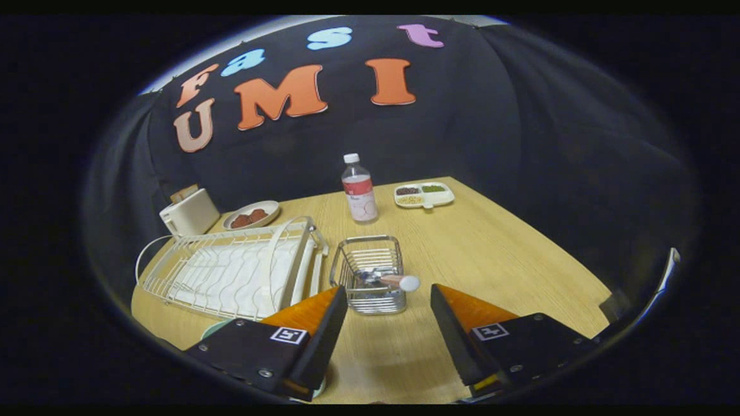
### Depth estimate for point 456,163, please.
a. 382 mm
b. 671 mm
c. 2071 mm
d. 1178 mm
b

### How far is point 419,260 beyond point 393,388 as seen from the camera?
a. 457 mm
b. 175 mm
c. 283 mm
b

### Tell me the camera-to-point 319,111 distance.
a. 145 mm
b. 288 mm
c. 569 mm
c

